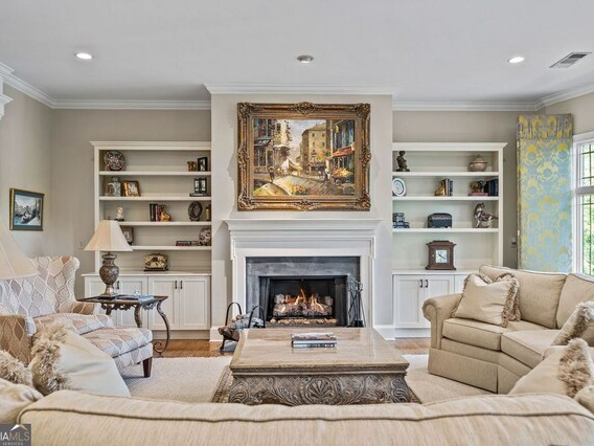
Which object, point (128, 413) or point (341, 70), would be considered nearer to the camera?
point (128, 413)

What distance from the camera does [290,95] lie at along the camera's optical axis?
16.6 ft

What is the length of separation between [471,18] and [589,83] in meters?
2.47

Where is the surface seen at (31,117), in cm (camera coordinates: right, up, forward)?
(-302, 120, 512)

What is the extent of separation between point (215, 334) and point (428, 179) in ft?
10.5

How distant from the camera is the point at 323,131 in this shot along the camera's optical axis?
510 centimetres

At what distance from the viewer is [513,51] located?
4.02 meters

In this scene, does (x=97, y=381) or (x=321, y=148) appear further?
(x=321, y=148)

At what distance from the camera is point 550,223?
5314mm

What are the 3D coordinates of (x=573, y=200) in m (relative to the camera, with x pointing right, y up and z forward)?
(3.31, 0.27, 5.35)

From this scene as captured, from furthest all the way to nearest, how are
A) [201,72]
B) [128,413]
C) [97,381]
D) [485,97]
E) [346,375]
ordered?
[485,97] → [201,72] → [346,375] → [97,381] → [128,413]

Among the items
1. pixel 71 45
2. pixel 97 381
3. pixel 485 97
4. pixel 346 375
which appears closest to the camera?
pixel 97 381

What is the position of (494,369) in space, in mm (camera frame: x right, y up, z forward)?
(1473, -1090, 3341)

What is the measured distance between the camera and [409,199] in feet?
17.7

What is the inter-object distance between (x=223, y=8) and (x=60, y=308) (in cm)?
294

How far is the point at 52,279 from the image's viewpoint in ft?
13.4

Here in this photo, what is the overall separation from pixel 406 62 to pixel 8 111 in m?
4.12

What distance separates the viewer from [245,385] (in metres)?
2.50

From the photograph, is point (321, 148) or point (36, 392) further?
point (321, 148)

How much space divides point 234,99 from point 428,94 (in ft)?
7.50

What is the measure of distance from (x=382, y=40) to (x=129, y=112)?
3.36 metres

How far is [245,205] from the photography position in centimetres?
500

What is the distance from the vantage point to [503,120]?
18.7 feet
